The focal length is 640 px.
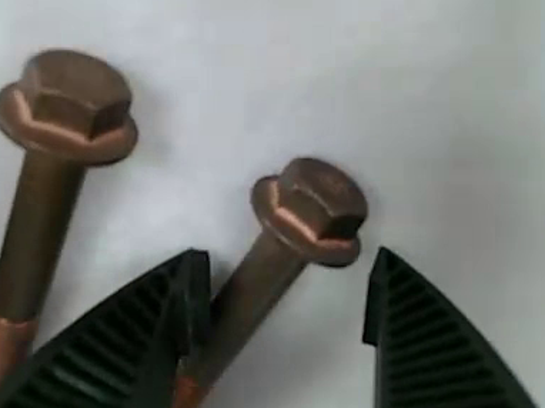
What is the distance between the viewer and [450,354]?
10.0cm

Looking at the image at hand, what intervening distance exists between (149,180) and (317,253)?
36 mm

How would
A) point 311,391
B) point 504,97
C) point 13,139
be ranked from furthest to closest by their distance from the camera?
point 311,391 > point 504,97 > point 13,139

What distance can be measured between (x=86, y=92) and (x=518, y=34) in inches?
3.03

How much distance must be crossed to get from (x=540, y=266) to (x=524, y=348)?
24mm

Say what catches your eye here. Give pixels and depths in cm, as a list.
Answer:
- copper-coloured bolt [311,207]: 12.0 cm

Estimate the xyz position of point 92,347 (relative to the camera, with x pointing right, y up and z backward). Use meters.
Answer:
(-0.029, -0.023, -0.103)

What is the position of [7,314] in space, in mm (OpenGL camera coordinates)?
(-52, -22, -126)

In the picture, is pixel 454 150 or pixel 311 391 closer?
pixel 454 150

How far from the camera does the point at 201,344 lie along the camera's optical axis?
13.7 centimetres

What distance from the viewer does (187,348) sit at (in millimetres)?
122

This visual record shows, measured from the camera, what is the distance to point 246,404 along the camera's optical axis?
15.8cm

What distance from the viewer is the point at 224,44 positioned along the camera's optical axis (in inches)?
4.45

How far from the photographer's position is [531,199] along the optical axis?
13.5 cm

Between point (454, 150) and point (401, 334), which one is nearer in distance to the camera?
point (401, 334)

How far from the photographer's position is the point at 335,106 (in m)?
0.121

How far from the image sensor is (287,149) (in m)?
0.124
